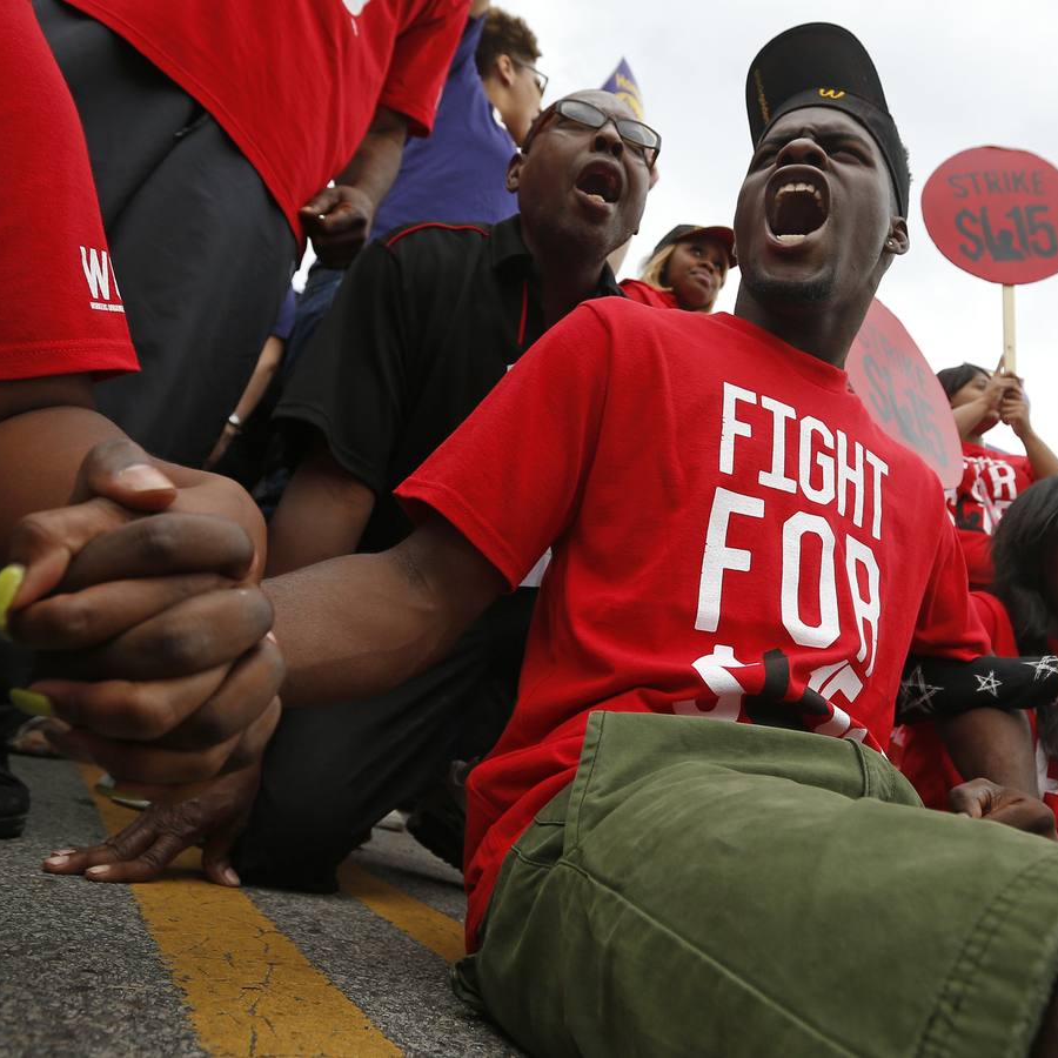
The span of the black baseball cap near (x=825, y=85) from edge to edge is sixteen centimetres.
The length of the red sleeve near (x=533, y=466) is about twenty-three centimetres.
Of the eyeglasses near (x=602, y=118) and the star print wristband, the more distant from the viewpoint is the eyeglasses.
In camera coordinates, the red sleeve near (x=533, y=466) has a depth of one hundred forty-seven centimetres.
